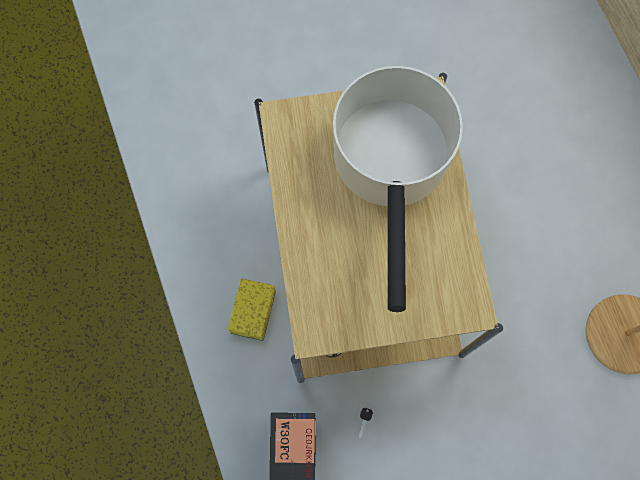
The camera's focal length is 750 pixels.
the sponge at (252,309) z distance from camera:
126cm.
the pot at (395,145) depth:
108cm.
camera proximity the point at (367,361) vs the point at (365,84):
The point at (365,84).
the point at (490,251) z distance from camera:
132cm.
range offset the point at (418,357) behind the point at (378,153):
19cm.
depth to the point at (316,263):
103cm.
depth reading for the point at (260,454):
123cm.
3D dist the pot at (395,145) to the sponge at (252,309):
38cm.
